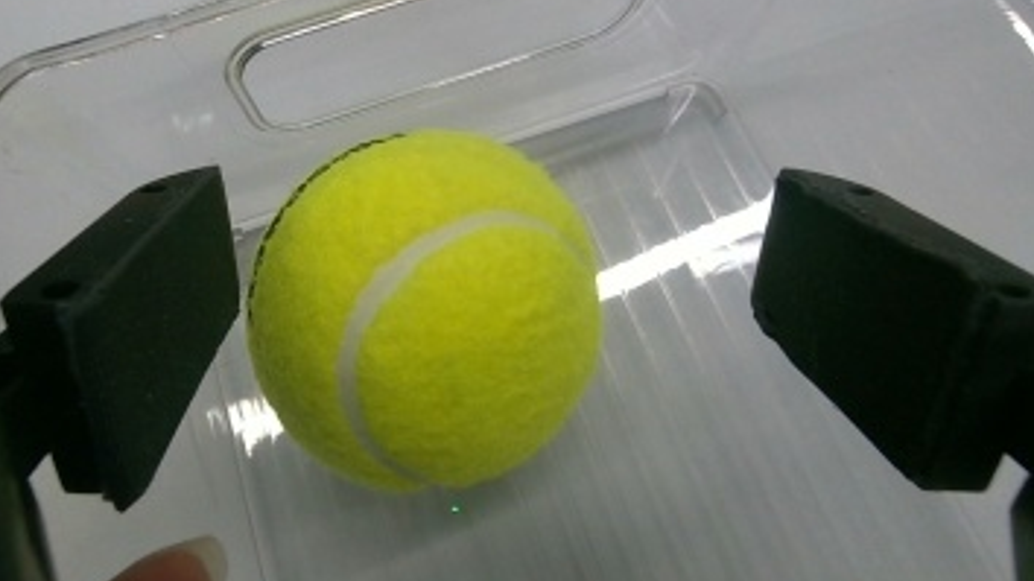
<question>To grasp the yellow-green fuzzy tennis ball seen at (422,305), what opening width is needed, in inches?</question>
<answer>2.1 in or so.</answer>
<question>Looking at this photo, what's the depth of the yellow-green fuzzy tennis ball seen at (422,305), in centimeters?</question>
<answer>That's 9.1 cm.</answer>
